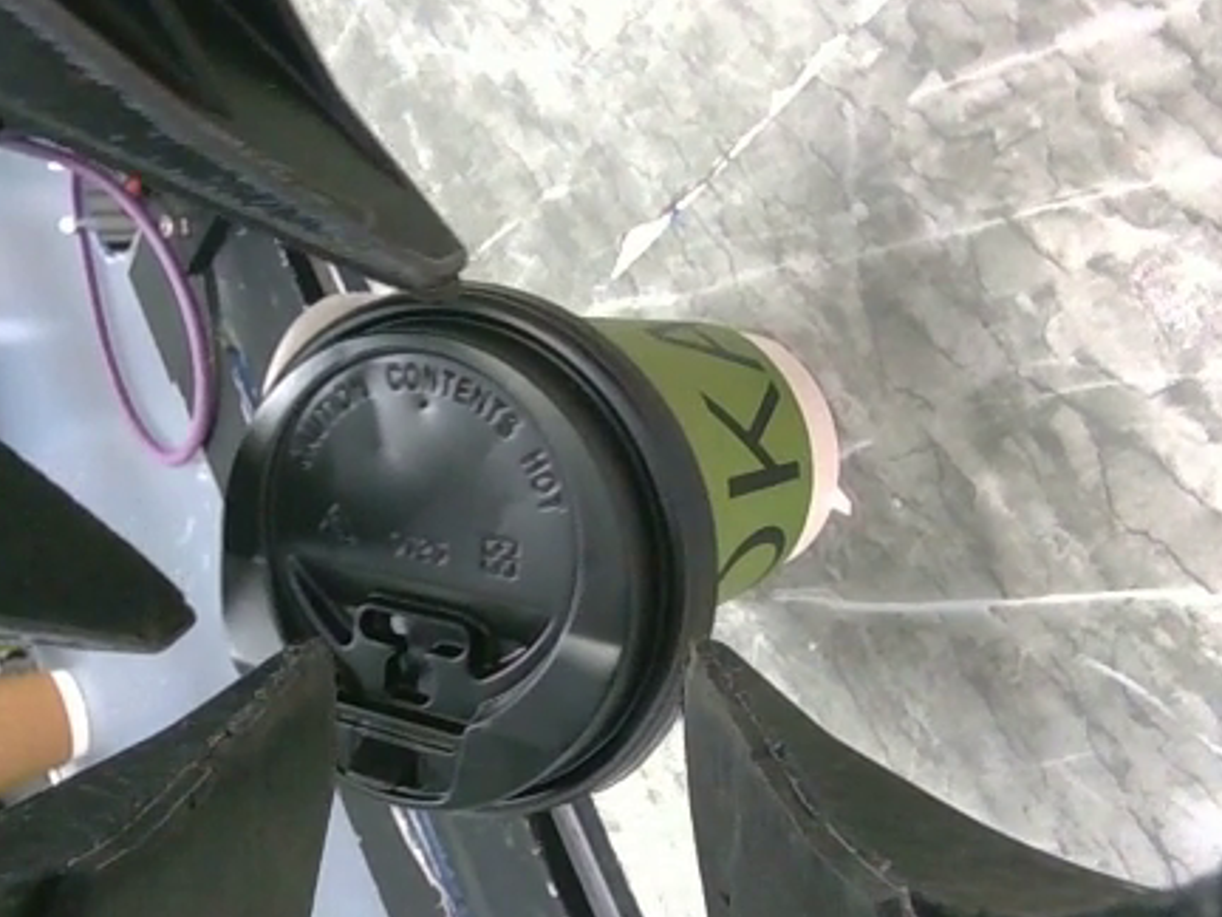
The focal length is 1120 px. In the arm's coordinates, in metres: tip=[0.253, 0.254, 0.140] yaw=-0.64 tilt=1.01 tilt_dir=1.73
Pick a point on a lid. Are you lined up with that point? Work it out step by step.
Lid: pixel (465, 502)
Spot straight below the gripper: (629, 626)
Error right in the picture ≈ -0.027 m
Error up in the picture ≈ 0.016 m
Picture right, in the arm's axes = (cos(yaw), sin(yaw)) = (cos(-0.64), sin(-0.64)) = (0.802, -0.597)
Picture up, in the arm's axes = (-sin(yaw), cos(yaw)) = (0.597, 0.802)
Move = error right * picture right + error up * picture up = -0.027 * (0.802, -0.597) + 0.016 * (0.597, 0.802) = (-0.012, 0.029) m
New position = tip + move = (0.253, 0.254) + (-0.012, 0.029) = (0.241, 0.283) m
Distance to move = sqrt((-0.012)^2 + 0.029^2) = 0.031 m
Lined up (within 0.02 m)? 0.031 >= 0.02, so no
